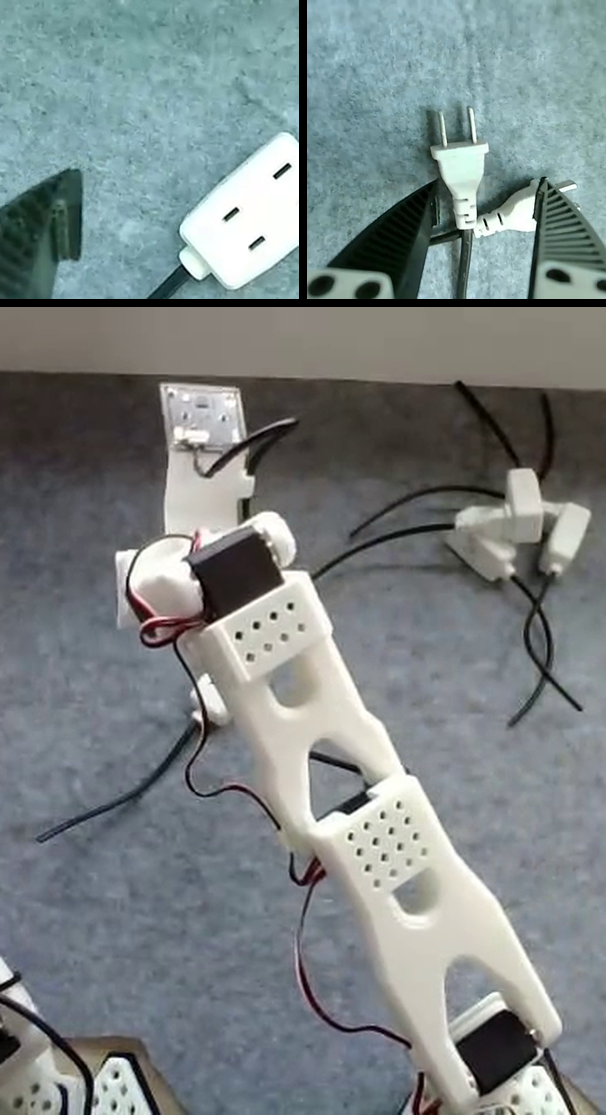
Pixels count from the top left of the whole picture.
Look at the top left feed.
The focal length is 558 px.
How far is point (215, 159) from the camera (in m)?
0.204
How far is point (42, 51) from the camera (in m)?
0.222
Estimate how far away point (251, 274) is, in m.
0.185
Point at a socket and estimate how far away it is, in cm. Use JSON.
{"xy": [262, 211], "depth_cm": 18.3}
